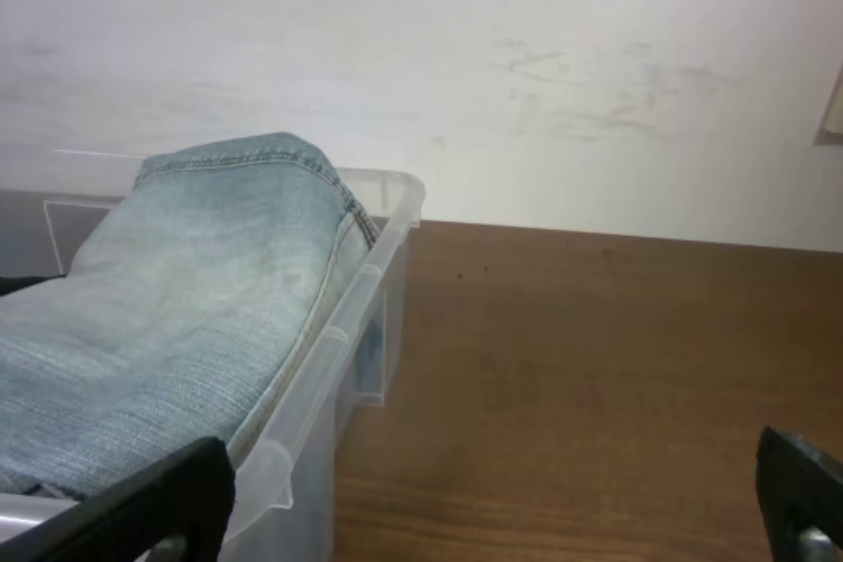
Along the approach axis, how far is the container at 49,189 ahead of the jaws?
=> Close to 29.2 centimetres.
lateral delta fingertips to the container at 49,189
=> From here, 31.7 centimetres to the left.
